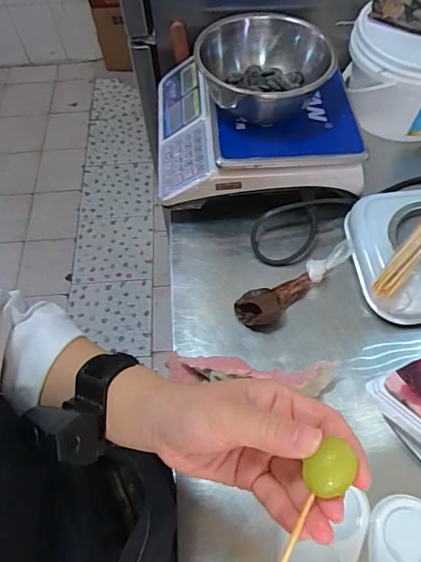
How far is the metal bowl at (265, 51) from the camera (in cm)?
68.2
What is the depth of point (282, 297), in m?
0.631
